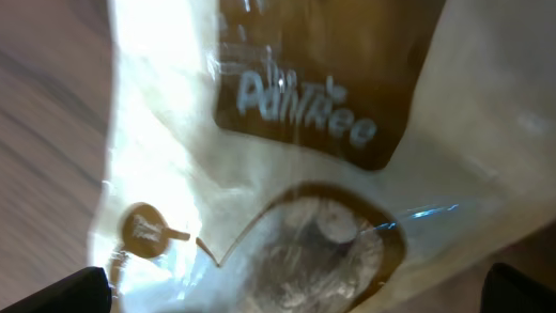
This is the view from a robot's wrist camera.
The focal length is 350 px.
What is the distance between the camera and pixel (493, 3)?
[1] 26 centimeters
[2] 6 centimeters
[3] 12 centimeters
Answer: 3
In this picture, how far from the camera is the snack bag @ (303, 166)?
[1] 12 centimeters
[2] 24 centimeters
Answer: 1
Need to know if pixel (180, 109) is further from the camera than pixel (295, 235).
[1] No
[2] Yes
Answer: 2
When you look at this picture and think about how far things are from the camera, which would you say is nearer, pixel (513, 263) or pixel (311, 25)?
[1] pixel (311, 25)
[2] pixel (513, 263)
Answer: 1
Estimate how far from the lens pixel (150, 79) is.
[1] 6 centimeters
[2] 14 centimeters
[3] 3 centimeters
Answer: 2
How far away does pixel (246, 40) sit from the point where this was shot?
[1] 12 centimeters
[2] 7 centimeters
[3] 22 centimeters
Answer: 1
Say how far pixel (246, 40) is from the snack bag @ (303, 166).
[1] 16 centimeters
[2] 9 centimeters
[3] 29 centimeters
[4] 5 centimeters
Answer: 4
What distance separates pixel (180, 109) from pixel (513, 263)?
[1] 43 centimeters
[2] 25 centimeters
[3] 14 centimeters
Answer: 3
